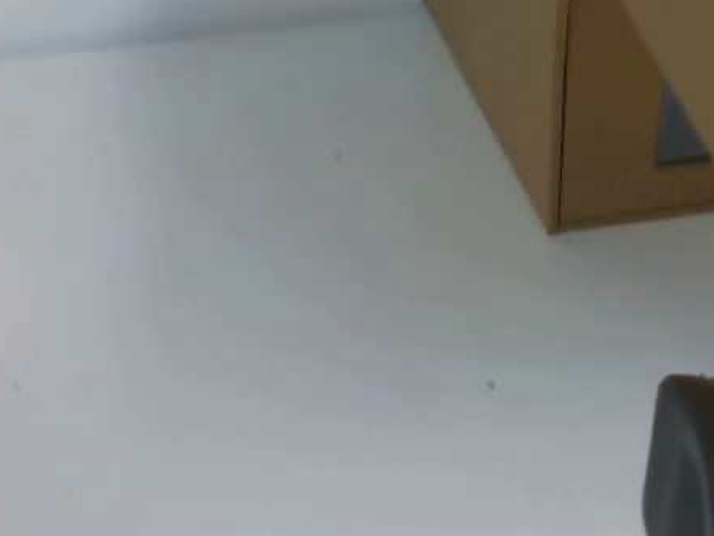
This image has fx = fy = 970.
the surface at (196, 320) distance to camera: 45.5 centimetres
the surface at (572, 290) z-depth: 44.9 centimetres
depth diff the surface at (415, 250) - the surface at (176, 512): 12.8 centimetres
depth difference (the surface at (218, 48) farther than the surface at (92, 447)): 33.5 centimetres
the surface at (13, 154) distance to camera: 61.1 centimetres
